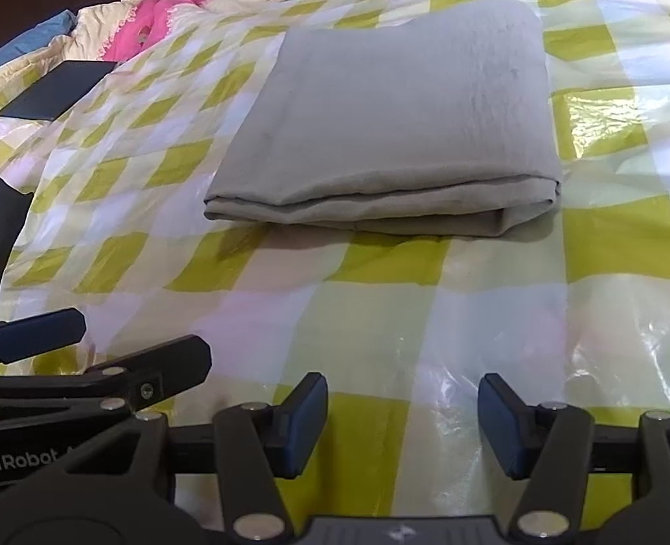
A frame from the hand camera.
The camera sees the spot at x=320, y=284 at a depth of 229 millimeters.
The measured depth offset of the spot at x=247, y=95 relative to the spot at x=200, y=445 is 331 millimeters.
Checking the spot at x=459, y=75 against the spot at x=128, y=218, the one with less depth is the spot at x=459, y=75.
